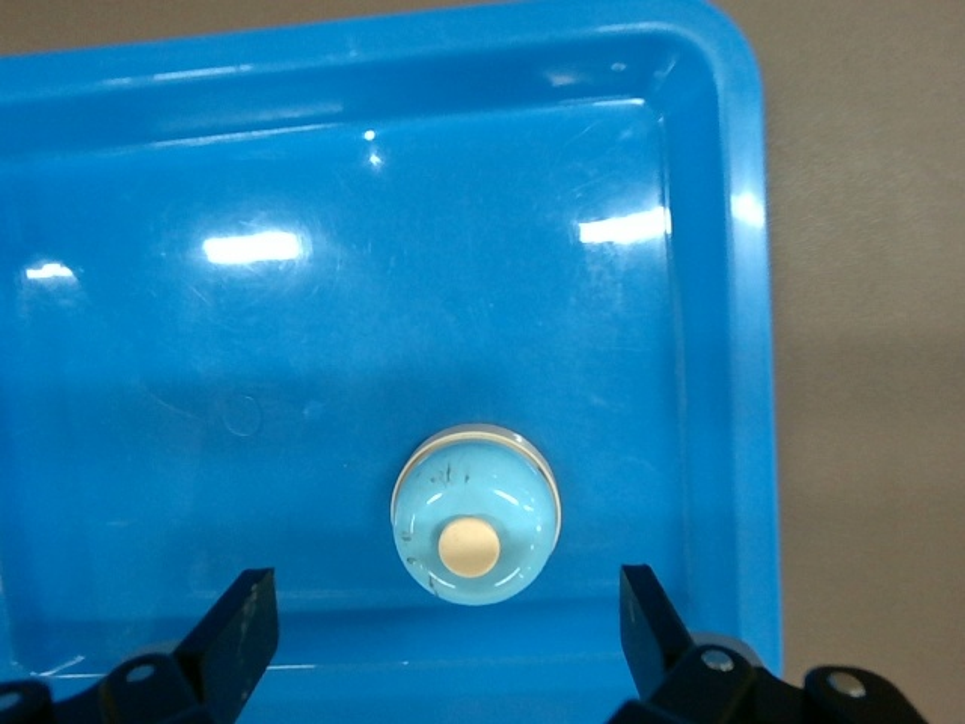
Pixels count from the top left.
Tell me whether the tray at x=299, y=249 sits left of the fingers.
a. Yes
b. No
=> a
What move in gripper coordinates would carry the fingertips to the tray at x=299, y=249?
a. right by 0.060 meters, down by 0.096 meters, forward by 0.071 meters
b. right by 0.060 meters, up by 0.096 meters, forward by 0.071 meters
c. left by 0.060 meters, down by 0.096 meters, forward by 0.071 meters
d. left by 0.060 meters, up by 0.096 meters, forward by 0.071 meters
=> d
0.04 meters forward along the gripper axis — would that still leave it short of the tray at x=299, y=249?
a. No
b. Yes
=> b
